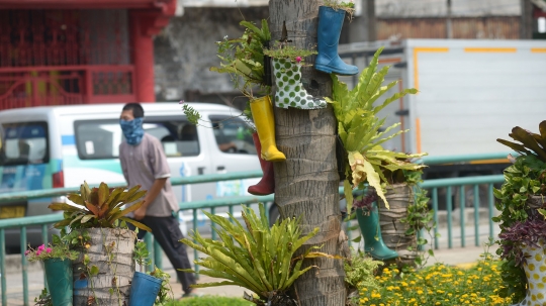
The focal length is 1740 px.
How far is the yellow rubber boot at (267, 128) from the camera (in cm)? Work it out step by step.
Opposite edges: (258, 97), (274, 161)
Actual size ≈ 34.0 cm
Size in the image = √((274 − 258)² + (161 − 97)²) = 66 px
Depth = focal length × actual size ÷ size in the image = 1740 × 34.0 ÷ 66 = 896.4 cm
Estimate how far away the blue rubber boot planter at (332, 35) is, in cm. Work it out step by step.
Opposite edges: (341, 9), (335, 74)
Actual size ≈ 33.1 cm
Size in the image = √((341 − 335)² + (74 − 9)²) = 65 px
Depth = focal length × actual size ÷ size in the image = 1740 × 33.1 ÷ 65 = 886.1 cm
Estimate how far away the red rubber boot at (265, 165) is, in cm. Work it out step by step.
Opposite edges: (256, 132), (251, 193)
Actual size ≈ 33.4 cm
Size in the image = √((256 − 251)² + (193 − 132)²) = 61 px
Depth = focal length × actual size ÷ size in the image = 1740 × 33.4 ÷ 61 = 952.7 cm
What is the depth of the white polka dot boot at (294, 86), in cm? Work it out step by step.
Opposite edges: (274, 102), (326, 102)
Actual size ≈ 26.5 cm
Size in the image = 326 − 274 = 52 px
Depth = focal length × actual size ÷ size in the image = 1740 × 26.5 ÷ 52 = 886.7 cm
